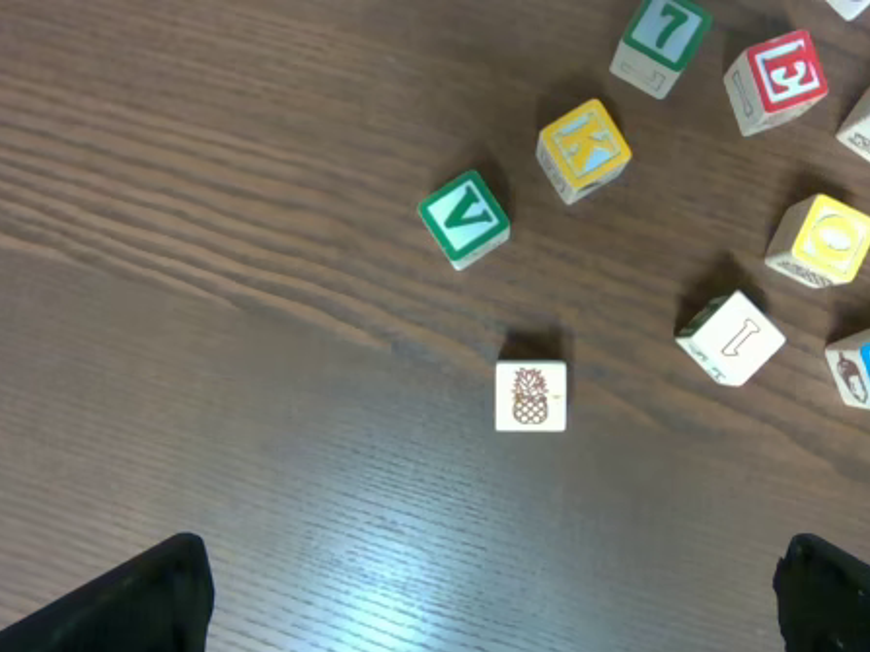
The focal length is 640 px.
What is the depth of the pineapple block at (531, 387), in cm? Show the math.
Real size ≈ 2.9 cm
Edges: (531, 362), (531, 431)
Size in the image = 431 − 362 = 69 px
Depth = focal length × real size / size in the image = 640 × 2.9 / 69 = 26.9 cm
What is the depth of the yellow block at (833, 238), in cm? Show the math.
Real size ≈ 3.1 cm
Edges: (817, 272), (849, 207)
Size in the image = √((849 − 817)² + (272 − 207)²) = 72 px
Depth = focal length × real size / size in the image = 640 × 3.1 / 72 = 27.6 cm
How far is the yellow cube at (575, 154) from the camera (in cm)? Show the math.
Real size ≈ 3.4 cm
Edges: (547, 172), (617, 130)
Size in the image = √((617 − 547)² + (172 − 130)²) = 82 px
Depth = focal length × real size / size in the image = 640 × 3.4 / 82 = 26.5 cm
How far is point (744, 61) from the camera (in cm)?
27.3
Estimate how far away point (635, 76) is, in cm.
29.3
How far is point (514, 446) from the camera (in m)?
0.30
